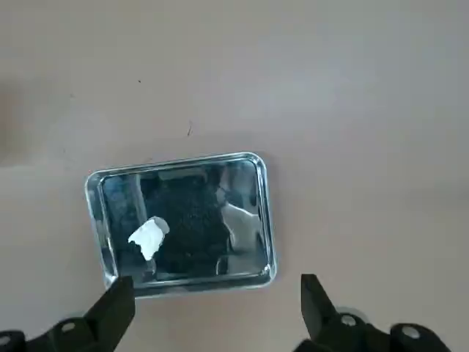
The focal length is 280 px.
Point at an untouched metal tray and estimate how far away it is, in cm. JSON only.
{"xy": [210, 199], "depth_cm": 41.5}
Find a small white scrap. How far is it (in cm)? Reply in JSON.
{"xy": [149, 236], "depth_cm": 42.8}
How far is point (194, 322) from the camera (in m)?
0.45
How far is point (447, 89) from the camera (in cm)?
38.1
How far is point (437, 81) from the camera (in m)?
0.38
